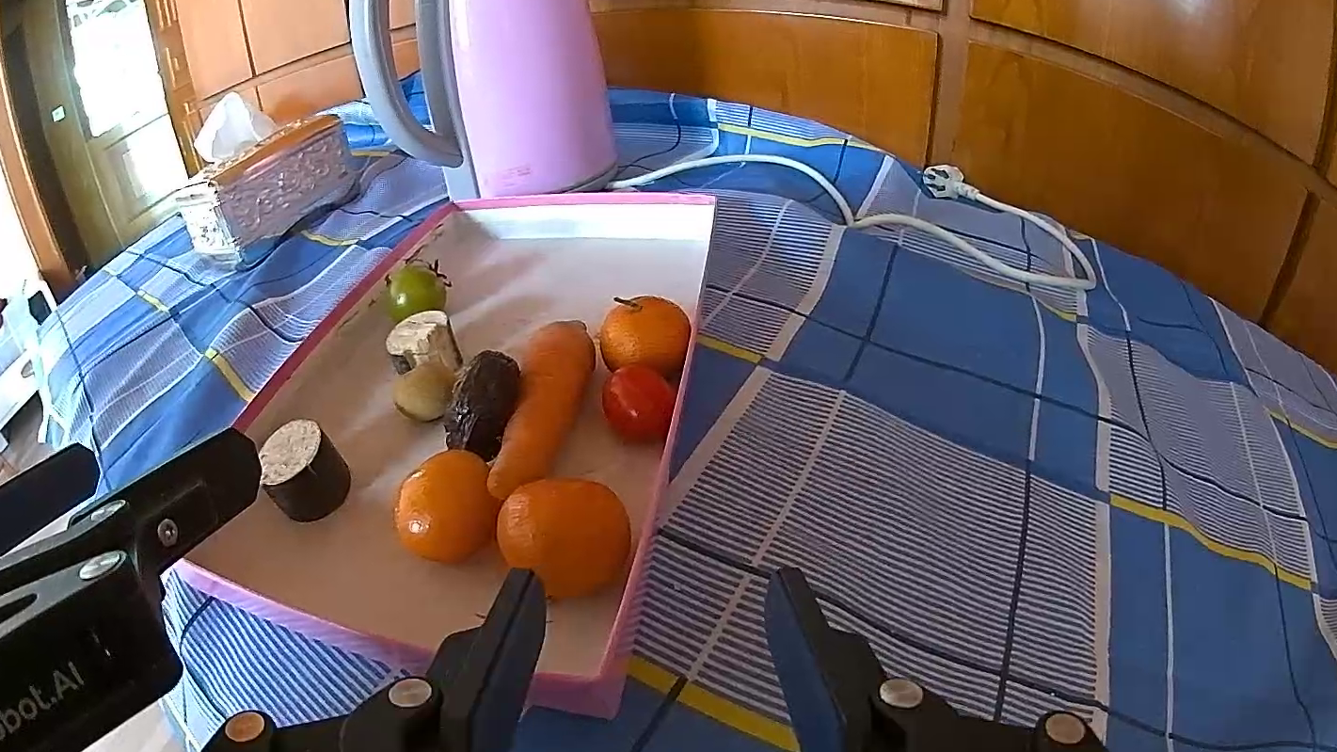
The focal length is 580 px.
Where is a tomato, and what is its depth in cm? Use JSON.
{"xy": [637, 395], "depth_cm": 21.3}
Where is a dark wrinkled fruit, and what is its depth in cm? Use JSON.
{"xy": [485, 395], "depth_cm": 19.9}
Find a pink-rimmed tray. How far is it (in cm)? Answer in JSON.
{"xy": [522, 264], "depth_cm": 33.7}
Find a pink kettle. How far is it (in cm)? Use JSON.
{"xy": [512, 69], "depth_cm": 32.7}
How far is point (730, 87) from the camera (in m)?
0.469
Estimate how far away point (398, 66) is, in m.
0.622
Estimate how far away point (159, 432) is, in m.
0.246
